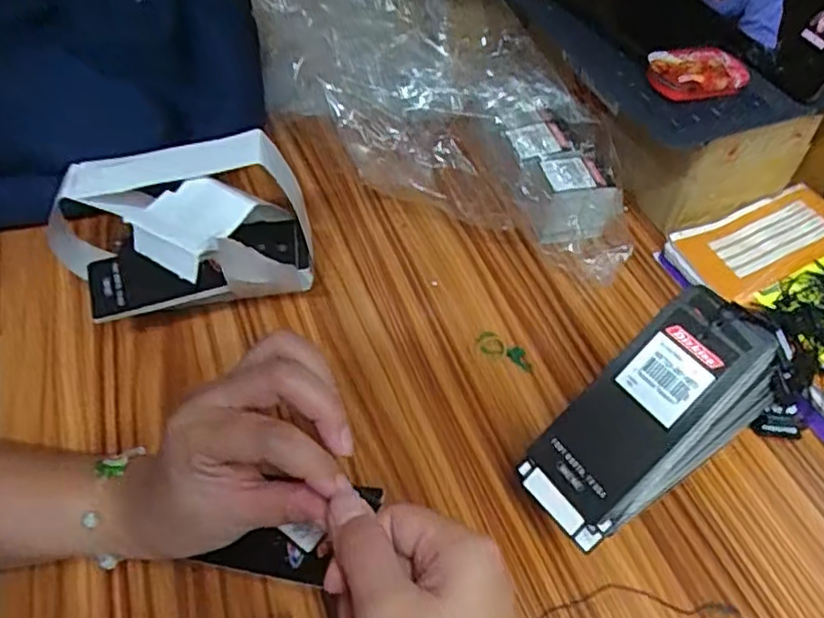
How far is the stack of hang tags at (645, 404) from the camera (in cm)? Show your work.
Edges: (552, 519), (750, 321)
Real size ≈ 14.6 cm
Apparent size = sqrt((750 - 552)^2 + (519 - 321)^2) = 280 px
Focal length ≈ 650 px
Distance from the camera = focal length * real size / apparent size = 650 * 14.6 / 280 = 33.9 cm
